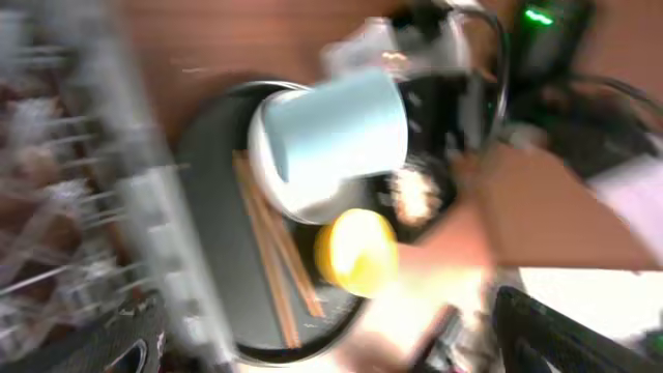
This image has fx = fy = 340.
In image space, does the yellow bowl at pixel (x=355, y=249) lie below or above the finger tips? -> above
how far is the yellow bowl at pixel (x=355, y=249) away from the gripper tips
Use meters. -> 0.426 m
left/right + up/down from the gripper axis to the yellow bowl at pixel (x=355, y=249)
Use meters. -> right by 0.035 m and down by 0.240 m
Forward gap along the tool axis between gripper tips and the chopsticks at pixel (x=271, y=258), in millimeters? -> 264 mm
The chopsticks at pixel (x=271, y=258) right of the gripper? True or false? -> false
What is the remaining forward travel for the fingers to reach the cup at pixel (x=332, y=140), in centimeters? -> 13.3 cm
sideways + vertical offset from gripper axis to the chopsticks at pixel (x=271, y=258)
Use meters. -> left by 0.076 m and down by 0.190 m
